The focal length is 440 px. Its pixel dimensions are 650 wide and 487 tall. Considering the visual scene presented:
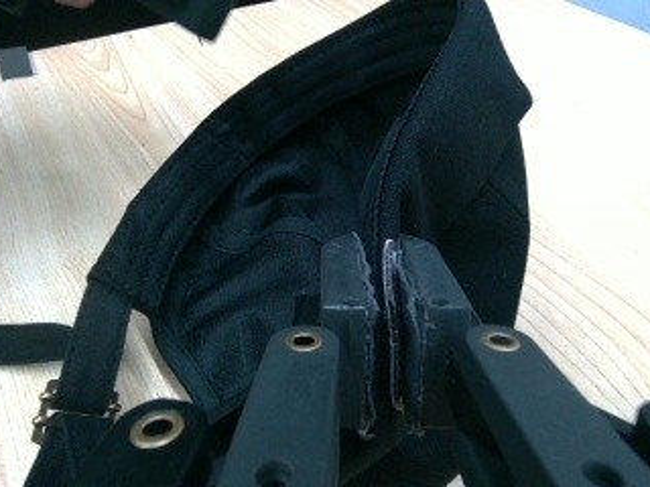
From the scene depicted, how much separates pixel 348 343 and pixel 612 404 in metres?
0.15

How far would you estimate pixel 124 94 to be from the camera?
12.40 inches

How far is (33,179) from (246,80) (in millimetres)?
159

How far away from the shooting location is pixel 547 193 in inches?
10.16

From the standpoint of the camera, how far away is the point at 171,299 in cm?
19.3

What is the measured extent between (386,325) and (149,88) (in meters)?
0.30

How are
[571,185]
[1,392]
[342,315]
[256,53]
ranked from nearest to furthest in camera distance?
[342,315], [1,392], [571,185], [256,53]

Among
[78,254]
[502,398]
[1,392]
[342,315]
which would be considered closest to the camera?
[502,398]

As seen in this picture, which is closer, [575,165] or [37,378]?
[37,378]

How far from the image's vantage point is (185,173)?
0.20 meters

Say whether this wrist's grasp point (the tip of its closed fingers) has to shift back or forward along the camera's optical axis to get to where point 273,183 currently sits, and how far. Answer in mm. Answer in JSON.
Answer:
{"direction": "forward", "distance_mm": 99}

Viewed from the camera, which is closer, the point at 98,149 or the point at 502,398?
the point at 502,398

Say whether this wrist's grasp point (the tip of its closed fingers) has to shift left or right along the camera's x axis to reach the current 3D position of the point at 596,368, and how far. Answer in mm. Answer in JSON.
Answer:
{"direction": "right", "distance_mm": 104}

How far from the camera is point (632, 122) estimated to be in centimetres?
31.4

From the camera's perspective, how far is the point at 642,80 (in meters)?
0.36

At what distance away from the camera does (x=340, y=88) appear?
215mm

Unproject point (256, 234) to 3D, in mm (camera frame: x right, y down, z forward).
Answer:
(-31, -4, 205)

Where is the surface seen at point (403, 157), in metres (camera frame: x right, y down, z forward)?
(0.021, -0.023, 0.116)

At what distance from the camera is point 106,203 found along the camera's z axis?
0.793 feet

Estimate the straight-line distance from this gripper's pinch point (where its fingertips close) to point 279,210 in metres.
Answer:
0.10

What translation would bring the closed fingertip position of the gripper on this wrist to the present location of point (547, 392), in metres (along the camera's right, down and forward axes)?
(0.018, 0.014, -0.054)

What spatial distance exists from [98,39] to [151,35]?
0.04 metres

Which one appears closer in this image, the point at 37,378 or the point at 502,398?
the point at 502,398

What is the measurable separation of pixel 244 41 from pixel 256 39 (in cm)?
1.2

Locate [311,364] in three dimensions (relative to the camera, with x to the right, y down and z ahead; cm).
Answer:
(-0.2, 1.8, 6.6)

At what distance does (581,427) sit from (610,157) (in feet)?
0.96

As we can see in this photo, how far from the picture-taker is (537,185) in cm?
26.3
